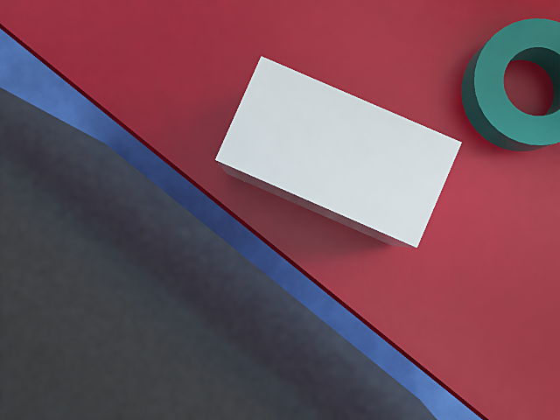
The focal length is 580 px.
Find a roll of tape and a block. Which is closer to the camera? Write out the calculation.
Roll of tape: pixel (492, 97), depth ≈ 26.4 cm
Block: pixel (337, 155), depth ≈ 23.2 cm
Depths: 23.2 < 26.4
Closer: block
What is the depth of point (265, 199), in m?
0.281
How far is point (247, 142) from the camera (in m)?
0.232
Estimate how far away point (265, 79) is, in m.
0.234
